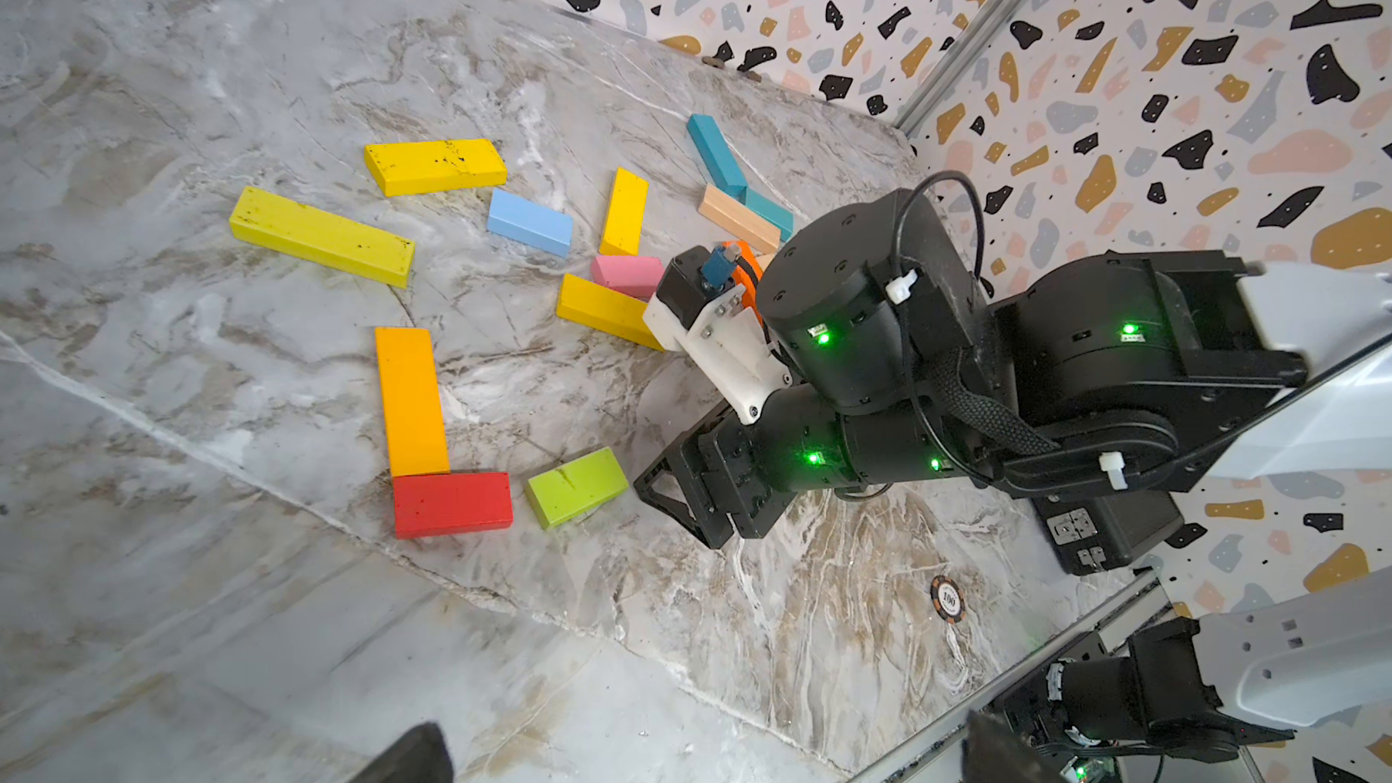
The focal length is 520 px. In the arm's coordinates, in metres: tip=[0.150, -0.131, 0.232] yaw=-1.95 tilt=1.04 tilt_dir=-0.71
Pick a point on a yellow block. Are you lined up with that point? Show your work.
Yellow block: at (273, 223)
Spot straight below the gripper: (495, 745)
Gap right in the image ≈ -0.170 m
Gap up in the image ≈ 0.254 m
Image right, in the arm's axes = (cos(yaw), sin(yaw)) = (cos(-1.95), sin(-1.95)) = (-0.370, -0.929)
Image up, in the arm's axes = (-sin(yaw), cos(yaw)) = (0.929, -0.370)
Move = gap right × image right + gap up × image up = -0.170 × (-0.370, -0.929) + 0.254 × (0.929, -0.370) = (0.299, 0.064) m
Goal = tip + move = (0.150, -0.131) + (0.299, 0.064) = (0.449, -0.067) m
Length of the move = √(0.299² + 0.064²) = 0.306 m
Lined up (within 0.02 m)? 0.306 ≥ 0.02, so no
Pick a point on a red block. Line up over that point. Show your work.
Red block: at (458, 502)
Spot straight below the gripper: (495, 745)
Gap right in the image ≈ -0.042 m
Gap up in the image ≈ 0.114 m
Image right, in the arm's axes = (cos(yaw), sin(yaw)) = (cos(-1.95), sin(-1.95)) = (-0.370, -0.929)
Image up, in the arm's axes = (-sin(yaw), cos(yaw)) = (0.929, -0.370)
Move = gap right × image right + gap up × image up = -0.042 × (-0.370, -0.929) + 0.114 × (0.929, -0.370) = (0.121, -0.003) m
Goal = tip + move = (0.150, -0.131) + (0.121, -0.003) = (0.271, -0.134) m
Length of the move = √(0.121² + (-0.003)²) = 0.121 m
Lined up to begin with (within 0.02 m)? 0.121 ≥ 0.02, so no
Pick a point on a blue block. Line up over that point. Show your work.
Blue block: at (520, 219)
Spot straight below the gripper: (495, 745)
Gap right in the image ≈ -0.042 m, ignoring height (the point only appears right of the landing spot because of the viewpoint)
Gap up in the image ≈ 0.324 m
Image right, in the arm's axes = (cos(yaw), sin(yaw)) = (cos(-1.95), sin(-1.95)) = (-0.370, -0.929)
Image up, in the arm's axes = (-sin(yaw), cos(yaw)) = (0.929, -0.370)
Move = gap right × image right + gap up × image up = -0.042 × (-0.370, -0.929) + 0.324 × (0.929, -0.370) = (0.317, -0.081) m
Goal = tip + move = (0.150, -0.131) + (0.317, -0.081) = (0.467, -0.212) m
Length of the move = √(0.317² + (-0.081)²) = 0.327 m
Lined up to begin with (within 0.02 m)? 0.327 ≥ 0.02, so no
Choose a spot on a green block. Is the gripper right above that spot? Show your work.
Green block: at (571, 489)
Spot straight below the gripper: (495, 745)
Gap right in the image ≈ 0.020 m
Gap up in the image ≈ 0.134 m
Image right, in the arm's axes = (cos(yaw), sin(yaw)) = (cos(-1.95), sin(-1.95)) = (-0.370, -0.929)
Image up, in the arm's axes = (-sin(yaw), cos(yaw)) = (0.929, -0.370)
Move = gap right × image right + gap up × image up = 0.020 × (-0.370, -0.929) + 0.134 × (0.929, -0.370) = (0.117, -0.068) m
Goal = tip + move = (0.150, -0.131) + (0.117, -0.068) = (0.267, -0.199) m
Length of the move = √(0.117² + (-0.068)²) = 0.135 m
Lined up (within 0.02 m)? 0.135 ≥ 0.02, so no
